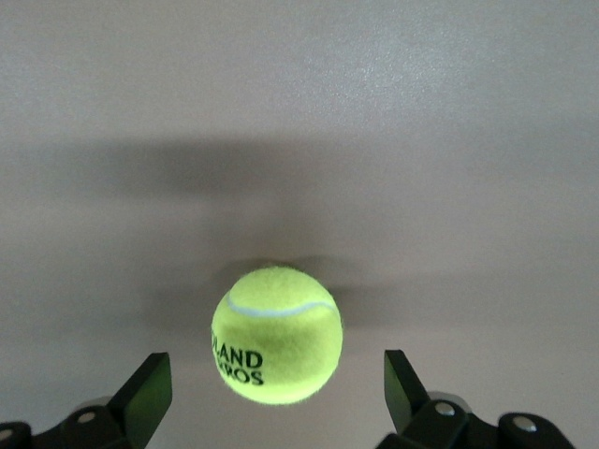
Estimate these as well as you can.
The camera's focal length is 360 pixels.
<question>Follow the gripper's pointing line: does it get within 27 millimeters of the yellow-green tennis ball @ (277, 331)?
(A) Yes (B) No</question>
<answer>A</answer>
